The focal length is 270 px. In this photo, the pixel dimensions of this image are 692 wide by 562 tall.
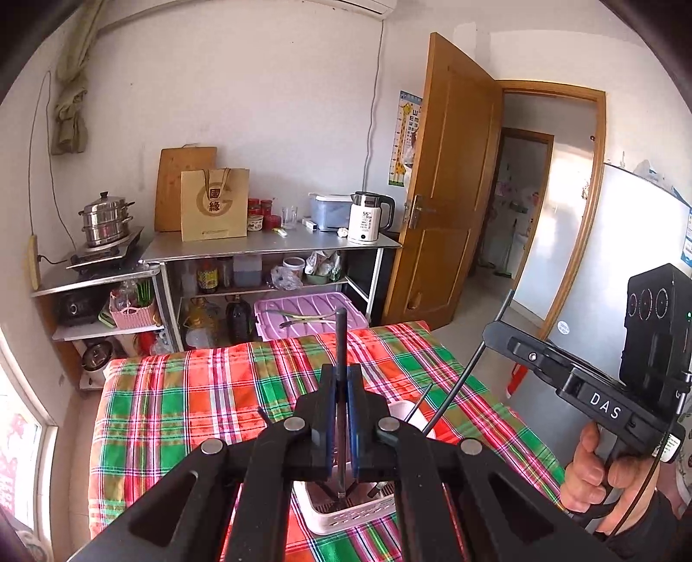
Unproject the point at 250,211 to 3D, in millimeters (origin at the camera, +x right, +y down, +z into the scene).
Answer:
(-476, -474, 1262)

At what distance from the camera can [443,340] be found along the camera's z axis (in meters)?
1.89

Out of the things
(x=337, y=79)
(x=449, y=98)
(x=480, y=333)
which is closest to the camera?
(x=449, y=98)

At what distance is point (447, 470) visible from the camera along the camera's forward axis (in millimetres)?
61

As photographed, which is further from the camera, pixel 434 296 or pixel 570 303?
pixel 434 296

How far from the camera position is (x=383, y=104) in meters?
1.30

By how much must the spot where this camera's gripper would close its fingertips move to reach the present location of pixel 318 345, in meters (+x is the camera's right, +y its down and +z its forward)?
(-0.054, 0.059, 0.445)

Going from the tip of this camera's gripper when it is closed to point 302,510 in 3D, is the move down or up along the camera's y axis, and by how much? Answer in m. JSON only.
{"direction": "down", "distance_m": 0.234}

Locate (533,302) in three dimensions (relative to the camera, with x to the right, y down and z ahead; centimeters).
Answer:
(207.2, -0.5, 234.5)

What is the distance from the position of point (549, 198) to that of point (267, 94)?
103.26 inches

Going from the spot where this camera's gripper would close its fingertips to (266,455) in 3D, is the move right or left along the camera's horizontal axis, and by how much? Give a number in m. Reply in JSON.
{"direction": "left", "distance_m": 0.021}

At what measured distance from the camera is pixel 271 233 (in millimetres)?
1239

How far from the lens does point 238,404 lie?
0.41 metres

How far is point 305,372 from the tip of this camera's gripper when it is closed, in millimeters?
387

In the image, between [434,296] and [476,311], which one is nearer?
[434,296]

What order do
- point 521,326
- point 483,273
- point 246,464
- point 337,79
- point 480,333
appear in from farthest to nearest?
point 483,273 → point 521,326 → point 480,333 → point 337,79 → point 246,464

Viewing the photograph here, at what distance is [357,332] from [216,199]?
855 mm

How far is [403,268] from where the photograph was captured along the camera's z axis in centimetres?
144.0

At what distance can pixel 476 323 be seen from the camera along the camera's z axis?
218.5cm

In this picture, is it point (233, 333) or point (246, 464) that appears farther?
point (233, 333)

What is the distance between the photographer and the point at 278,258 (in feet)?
4.93

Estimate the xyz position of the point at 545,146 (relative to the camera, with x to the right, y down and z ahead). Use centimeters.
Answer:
(222.2, -171.9, 188.8)

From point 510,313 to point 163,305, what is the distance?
296.7cm

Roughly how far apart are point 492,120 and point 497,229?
7.432ft

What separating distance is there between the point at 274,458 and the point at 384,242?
128.8 cm

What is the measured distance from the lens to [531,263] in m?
2.29

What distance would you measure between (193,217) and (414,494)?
121.6 centimetres
